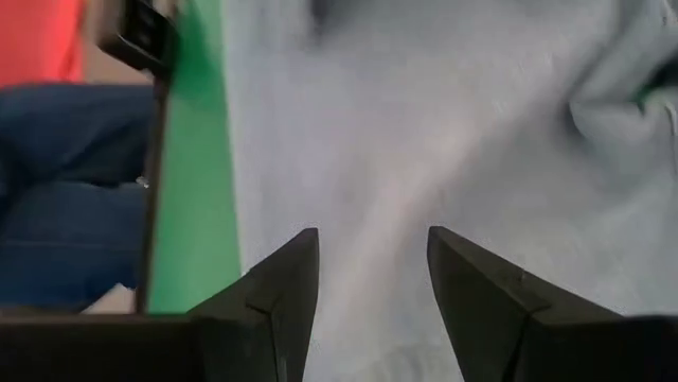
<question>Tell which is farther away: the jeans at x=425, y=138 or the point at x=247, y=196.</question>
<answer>Of the jeans at x=425, y=138 and the point at x=247, y=196, the one farther from the camera is the point at x=247, y=196.</answer>
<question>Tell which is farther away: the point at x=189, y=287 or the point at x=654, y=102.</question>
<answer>Of the point at x=189, y=287 and the point at x=654, y=102, the one farther from the camera is the point at x=189, y=287.</answer>
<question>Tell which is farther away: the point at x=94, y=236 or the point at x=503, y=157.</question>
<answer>Of the point at x=94, y=236 and the point at x=503, y=157, the one farther from the camera is the point at x=94, y=236.</answer>
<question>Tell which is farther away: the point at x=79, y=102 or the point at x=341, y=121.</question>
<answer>Of the point at x=79, y=102 and the point at x=341, y=121, the one farther from the camera is the point at x=79, y=102.</answer>
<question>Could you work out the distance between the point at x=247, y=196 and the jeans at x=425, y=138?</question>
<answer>The actual distance between the point at x=247, y=196 and the jeans at x=425, y=138 is close to 13.2 cm.</answer>
